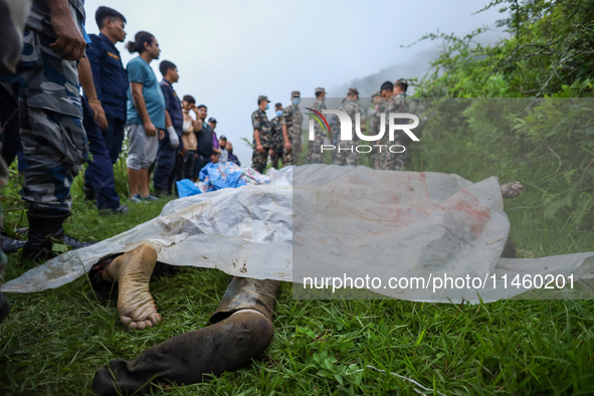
**Estimate depth: the person in blue shirt at column 104, row 110.**
2.92 metres

**From end to end, how long is the person in blue shirt at column 104, row 110?**
1.68 metres

